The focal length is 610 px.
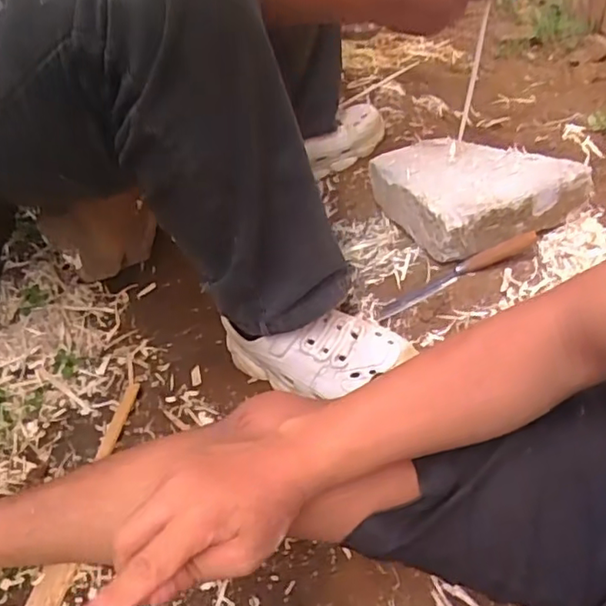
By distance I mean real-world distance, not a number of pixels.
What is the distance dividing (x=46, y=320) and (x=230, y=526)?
25.91 inches

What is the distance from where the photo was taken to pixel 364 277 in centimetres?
82.3

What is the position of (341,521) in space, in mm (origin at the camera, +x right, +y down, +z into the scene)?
(28, 158, 441)

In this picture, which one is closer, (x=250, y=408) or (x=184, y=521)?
(x=184, y=521)

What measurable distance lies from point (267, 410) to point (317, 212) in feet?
0.717

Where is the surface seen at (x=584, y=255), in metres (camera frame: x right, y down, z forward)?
(0.347, -0.058, 0.745)

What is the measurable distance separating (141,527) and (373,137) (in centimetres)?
83.8

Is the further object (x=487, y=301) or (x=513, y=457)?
(x=487, y=301)

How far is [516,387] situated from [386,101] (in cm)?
91.4

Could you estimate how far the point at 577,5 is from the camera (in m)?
1.762

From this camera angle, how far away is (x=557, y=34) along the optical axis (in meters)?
1.745

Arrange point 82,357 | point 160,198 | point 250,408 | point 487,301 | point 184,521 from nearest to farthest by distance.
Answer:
point 184,521 < point 250,408 < point 160,198 < point 487,301 < point 82,357

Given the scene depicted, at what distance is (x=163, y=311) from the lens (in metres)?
0.900

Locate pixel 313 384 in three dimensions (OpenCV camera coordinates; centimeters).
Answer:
(1.1, 8.9, 65.9)

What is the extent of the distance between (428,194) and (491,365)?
1.343 ft

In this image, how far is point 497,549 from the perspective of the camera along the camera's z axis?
0.420 metres

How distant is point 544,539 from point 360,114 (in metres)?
0.815

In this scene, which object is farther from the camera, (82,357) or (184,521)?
(82,357)

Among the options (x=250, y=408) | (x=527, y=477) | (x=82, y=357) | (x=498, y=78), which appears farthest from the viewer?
(x=498, y=78)

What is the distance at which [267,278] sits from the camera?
2.010 feet

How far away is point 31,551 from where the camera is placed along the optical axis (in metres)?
0.552

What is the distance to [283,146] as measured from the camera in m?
0.527

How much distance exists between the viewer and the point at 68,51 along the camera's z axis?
0.459 meters
